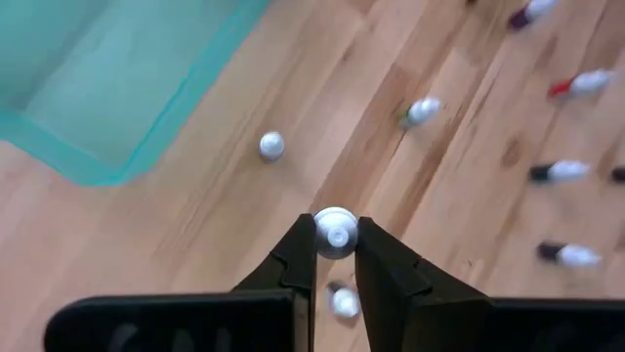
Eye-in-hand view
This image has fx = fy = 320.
What's the camera depth reading for the spot at (471, 242) in centimetres?
29.9 centimetres
Give an estimate of the distance between the spot at (560, 191) and the spot at (117, 222). I need it in centimetres.
41.4 centimetres
What's the camera depth reading for the spot at (117, 222) in centimetres?
23.8 centimetres
Tell me the distance between the camera and the spot at (246, 162). I need it in centimetres.
26.1 centimetres
Depth to the spot at (468, 249), please. I need it in centimetres.
29.8 centimetres
What distance is the spot at (444, 199) from the camera at in centimetres?
29.6 centimetres
Please give distance of the spot at (318, 231) from the spot at (471, 242). I need it in centimetres.
25.4 centimetres
Now find how far the spot at (444, 199) is from the spot at (468, 249). I need it in centimetres.
5.3 centimetres
